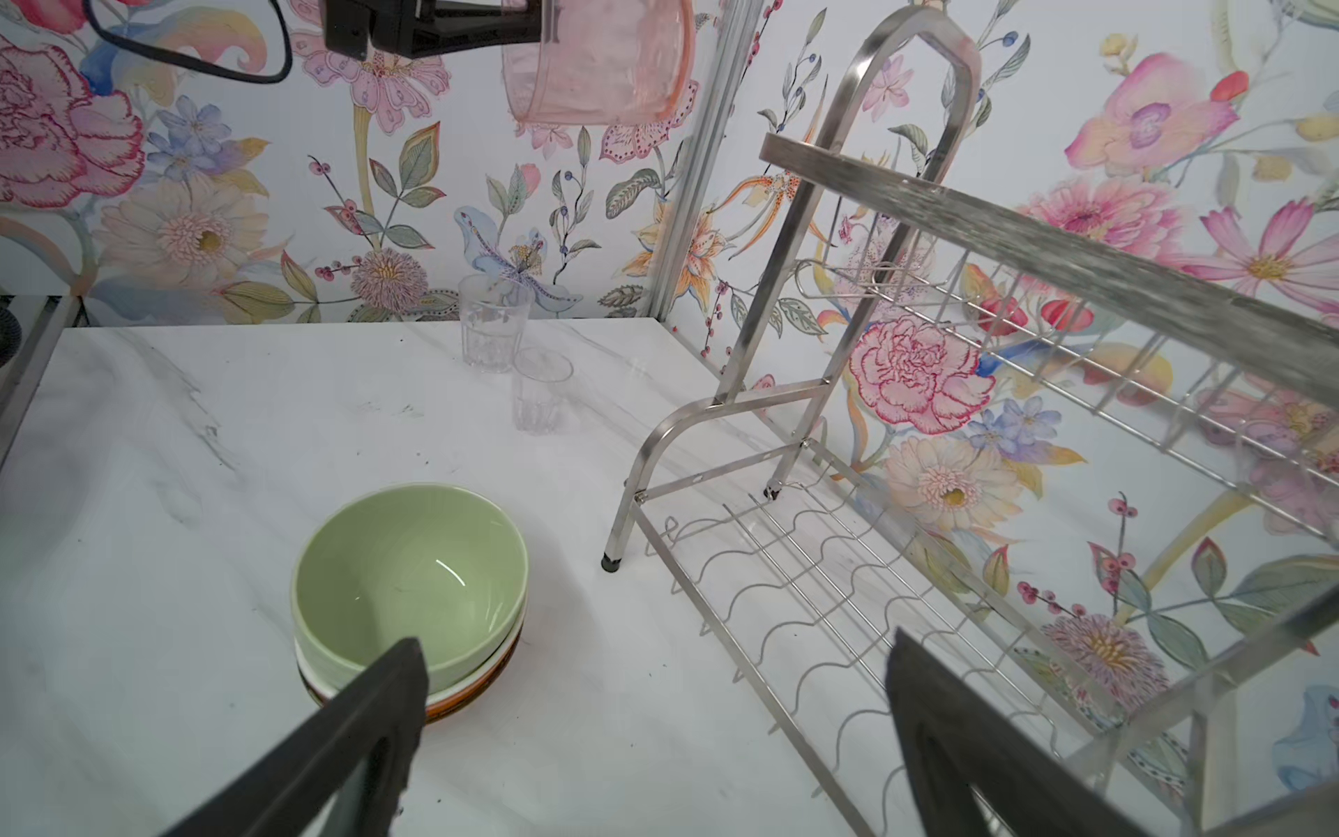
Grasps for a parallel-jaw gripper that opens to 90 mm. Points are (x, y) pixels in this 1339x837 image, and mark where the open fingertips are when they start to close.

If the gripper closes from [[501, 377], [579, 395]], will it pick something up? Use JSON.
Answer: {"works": true}

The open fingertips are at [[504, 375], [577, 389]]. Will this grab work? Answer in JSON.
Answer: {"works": true}

